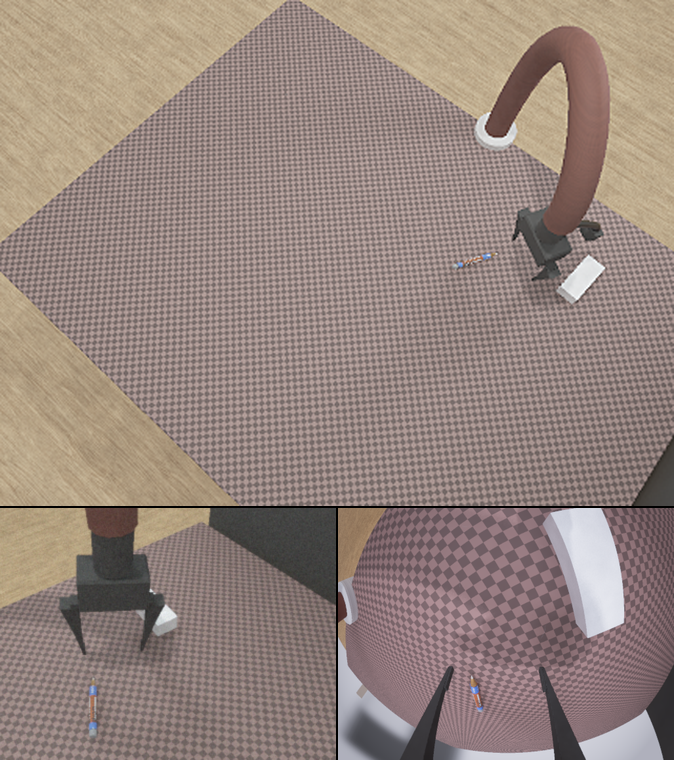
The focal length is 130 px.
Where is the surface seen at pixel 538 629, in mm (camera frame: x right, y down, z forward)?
(31, -4, 122)

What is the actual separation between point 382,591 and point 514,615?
0.556ft

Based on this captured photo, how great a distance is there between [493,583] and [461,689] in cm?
16.5

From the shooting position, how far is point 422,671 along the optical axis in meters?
0.176

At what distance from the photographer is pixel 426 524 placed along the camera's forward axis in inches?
2.91

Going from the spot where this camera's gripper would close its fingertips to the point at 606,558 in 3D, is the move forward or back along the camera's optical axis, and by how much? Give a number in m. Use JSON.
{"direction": "back", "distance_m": 0.063}

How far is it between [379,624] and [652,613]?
1.296 feet

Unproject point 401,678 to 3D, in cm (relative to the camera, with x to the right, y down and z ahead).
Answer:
(-21.9, 9.5, 20.4)

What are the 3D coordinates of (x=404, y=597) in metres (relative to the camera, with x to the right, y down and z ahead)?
(-0.114, -0.042, 0.112)

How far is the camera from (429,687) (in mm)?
197

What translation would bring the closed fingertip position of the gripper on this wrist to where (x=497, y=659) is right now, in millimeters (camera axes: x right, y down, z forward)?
(0, -6, 22)

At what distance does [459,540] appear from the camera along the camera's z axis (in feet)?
0.275

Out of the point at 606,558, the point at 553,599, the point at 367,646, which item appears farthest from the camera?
the point at 367,646

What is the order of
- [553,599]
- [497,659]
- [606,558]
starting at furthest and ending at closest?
[497,659]
[553,599]
[606,558]

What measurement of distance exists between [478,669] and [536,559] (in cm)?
13.5

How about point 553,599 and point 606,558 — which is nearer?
point 606,558

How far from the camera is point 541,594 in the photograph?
10.4 cm

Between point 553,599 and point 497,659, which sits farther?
point 497,659

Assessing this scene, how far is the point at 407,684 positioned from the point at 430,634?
180 millimetres

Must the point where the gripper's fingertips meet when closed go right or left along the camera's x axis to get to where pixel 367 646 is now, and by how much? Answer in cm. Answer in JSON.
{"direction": "left", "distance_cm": 29.3}

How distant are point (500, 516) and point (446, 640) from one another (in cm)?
13.4

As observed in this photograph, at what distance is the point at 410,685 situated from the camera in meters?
0.212

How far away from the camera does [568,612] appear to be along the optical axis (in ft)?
0.362

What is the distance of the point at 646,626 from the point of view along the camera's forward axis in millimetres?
104

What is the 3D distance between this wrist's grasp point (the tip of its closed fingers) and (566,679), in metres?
0.102

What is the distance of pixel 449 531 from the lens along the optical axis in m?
0.080

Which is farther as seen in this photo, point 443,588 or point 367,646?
point 367,646
